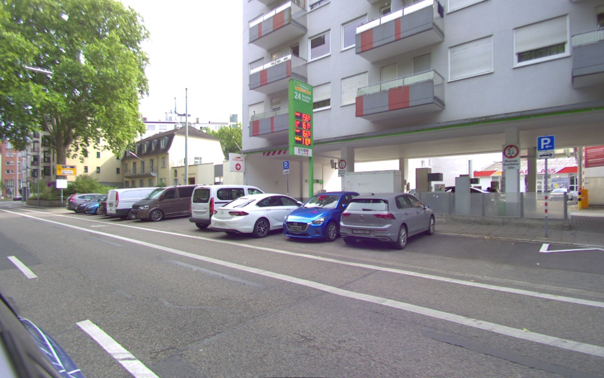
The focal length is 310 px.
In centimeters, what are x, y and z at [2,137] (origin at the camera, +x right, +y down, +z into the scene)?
(-4324, -714, 4602)

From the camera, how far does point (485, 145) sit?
17233mm

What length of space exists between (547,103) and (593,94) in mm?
1153

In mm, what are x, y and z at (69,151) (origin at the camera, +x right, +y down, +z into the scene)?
(-35004, -5398, 48178)

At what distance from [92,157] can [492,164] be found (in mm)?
69100

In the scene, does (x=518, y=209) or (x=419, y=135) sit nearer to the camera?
(x=518, y=209)

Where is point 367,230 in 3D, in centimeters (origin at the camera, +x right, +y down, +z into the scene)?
(183, 108, 816)

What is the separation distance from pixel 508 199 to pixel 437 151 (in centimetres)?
771

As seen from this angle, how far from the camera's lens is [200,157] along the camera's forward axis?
52.8m

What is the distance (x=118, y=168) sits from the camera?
59.6 m

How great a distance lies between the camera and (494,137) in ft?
48.3

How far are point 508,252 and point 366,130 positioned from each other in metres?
9.17

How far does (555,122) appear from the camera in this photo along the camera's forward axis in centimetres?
1165

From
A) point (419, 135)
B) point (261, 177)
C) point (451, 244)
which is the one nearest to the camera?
point (451, 244)

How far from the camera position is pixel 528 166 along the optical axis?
44910 millimetres

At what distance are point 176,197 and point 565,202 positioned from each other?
58.9ft

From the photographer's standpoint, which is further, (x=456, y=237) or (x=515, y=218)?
(x=515, y=218)

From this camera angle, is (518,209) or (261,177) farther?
(261,177)

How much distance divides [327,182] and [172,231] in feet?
56.7

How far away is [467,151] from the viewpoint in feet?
65.0

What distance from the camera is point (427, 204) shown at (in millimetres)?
9790

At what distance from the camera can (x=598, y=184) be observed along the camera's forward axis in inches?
841

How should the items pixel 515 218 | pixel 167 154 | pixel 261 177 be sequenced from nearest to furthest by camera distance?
pixel 515 218
pixel 261 177
pixel 167 154
